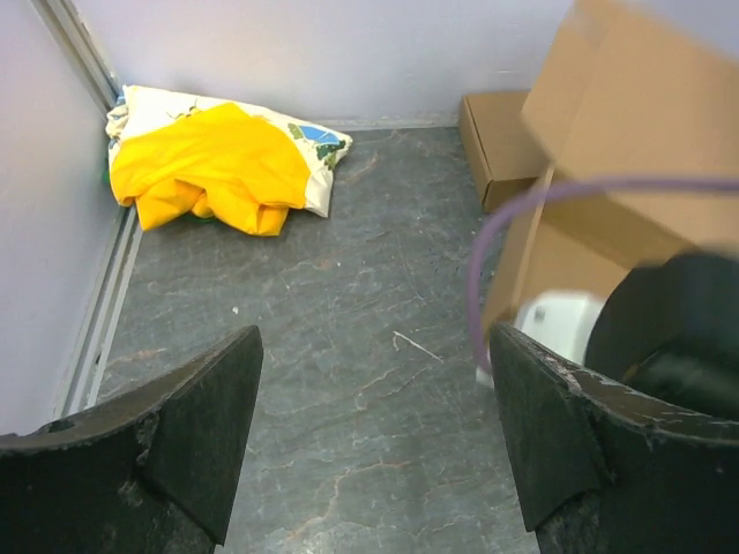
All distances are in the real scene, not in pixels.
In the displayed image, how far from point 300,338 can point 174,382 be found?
45.1 centimetres

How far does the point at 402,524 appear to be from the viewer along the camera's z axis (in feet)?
1.424

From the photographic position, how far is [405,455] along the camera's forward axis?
46.8cm

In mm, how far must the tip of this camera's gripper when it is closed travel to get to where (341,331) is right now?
403

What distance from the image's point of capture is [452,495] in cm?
44.6

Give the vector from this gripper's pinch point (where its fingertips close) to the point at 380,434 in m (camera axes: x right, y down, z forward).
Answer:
(0.007, 0.150, 0.331)

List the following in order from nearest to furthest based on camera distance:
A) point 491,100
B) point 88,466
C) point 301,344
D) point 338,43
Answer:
point 88,466, point 301,344, point 338,43, point 491,100

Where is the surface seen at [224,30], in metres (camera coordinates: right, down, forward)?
(-0.208, -0.337, 0.612)

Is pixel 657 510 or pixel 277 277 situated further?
pixel 277 277

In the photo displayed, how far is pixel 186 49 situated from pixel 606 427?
72.7 cm

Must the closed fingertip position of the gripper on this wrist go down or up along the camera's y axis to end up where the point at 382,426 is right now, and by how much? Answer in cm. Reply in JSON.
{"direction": "down", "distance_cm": 14.2}

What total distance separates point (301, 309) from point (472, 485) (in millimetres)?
278

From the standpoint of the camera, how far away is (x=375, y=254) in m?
0.607

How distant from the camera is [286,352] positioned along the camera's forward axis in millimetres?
533

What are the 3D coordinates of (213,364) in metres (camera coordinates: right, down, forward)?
(-0.040, 0.021, 0.109)

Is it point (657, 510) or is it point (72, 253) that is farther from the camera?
point (72, 253)

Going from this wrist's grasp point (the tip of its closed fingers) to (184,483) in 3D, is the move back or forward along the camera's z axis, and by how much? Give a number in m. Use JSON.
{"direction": "back", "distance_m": 0.060}

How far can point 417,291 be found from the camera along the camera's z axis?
574 mm

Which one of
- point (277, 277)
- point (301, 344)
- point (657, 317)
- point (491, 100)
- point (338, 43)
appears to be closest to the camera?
point (657, 317)

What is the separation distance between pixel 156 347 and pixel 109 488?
0.530 m

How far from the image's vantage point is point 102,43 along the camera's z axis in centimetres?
62.2

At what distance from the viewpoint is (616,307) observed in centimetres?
16.8

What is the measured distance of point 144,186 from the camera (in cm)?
56.7

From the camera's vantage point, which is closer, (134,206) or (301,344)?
(301,344)

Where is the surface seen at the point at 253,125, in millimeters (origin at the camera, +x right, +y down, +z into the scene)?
(-175, -214, 637)

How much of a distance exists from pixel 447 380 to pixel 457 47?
1.520 ft

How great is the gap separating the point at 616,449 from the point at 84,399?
0.585m
